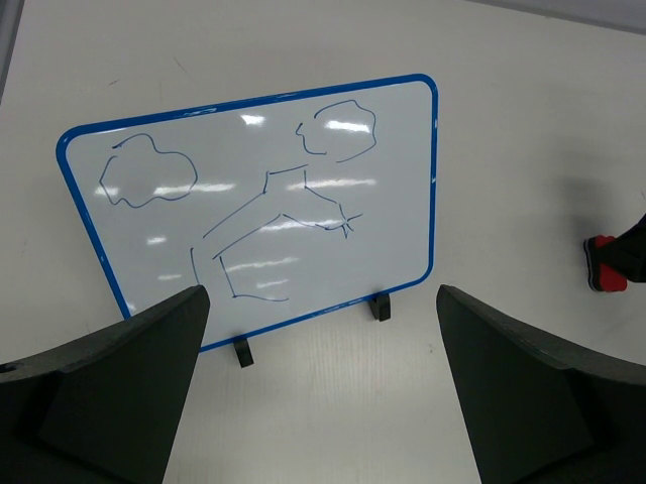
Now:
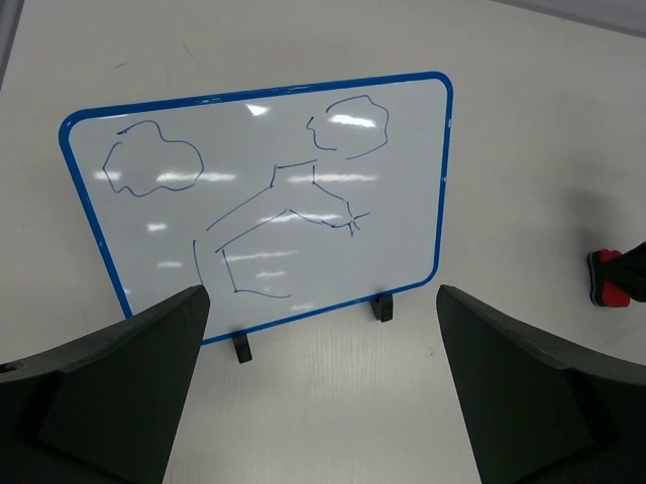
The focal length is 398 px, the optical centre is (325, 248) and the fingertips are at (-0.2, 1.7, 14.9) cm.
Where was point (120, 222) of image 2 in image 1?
[119, 235]
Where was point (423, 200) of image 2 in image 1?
[414, 199]
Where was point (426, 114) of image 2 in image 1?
[413, 116]
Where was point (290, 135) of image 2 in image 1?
[280, 142]
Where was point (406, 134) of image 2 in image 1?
[394, 136]
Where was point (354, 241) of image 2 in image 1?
[349, 243]
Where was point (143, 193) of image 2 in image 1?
[140, 204]
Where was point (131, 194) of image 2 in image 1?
[128, 205]
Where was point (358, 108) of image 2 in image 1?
[346, 112]
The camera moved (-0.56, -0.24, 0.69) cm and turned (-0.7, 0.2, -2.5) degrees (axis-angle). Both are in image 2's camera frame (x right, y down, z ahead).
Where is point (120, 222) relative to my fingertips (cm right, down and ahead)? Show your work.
Match in image 1: (119, 235)
Lens distortion: small
Corrected for the turn = (119, 235) rotated by (0.7, -0.2, 2.5) degrees = (118, 221)
Shift in x = 118 - 120 = -2 px, too small to triangulate
Depth by eye ~ 28.8 cm
Right of the camera ~ -15.0 cm
Down from the camera ~ -1.9 cm
From the fingertips = (right, down, depth) - fingertips = (-15.0, -1.9, 28.8) - (-0.2, 1.7, 14.9) = (-14.8, -3.6, 13.9) cm
Between the fingers? no
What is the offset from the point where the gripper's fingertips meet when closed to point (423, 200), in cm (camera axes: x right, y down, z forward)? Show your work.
Match in image 1: (414, 199)
Lens distortion: small
Corrected for the turn = (414, 199) rotated by (0.7, -0.2, 2.5) degrees = (415, 198)
Shift in x = 415 - 423 = -8 px, too small to triangulate
Depth by eye ~ 37.1 cm
Right of the camera = (x - centre x) * depth / focal length = (423 - 325) * 37.1 / 398 = 9.1 cm
Down from the camera = (y - centre y) * depth / focal length = (200 - 248) * 37.1 / 398 = -4.5 cm
From the fingertips = (right, down, depth) - fingertips = (9.1, -4.5, 37.1) - (-0.2, 1.7, 14.9) = (9.3, -6.2, 22.2) cm
Between the fingers? no
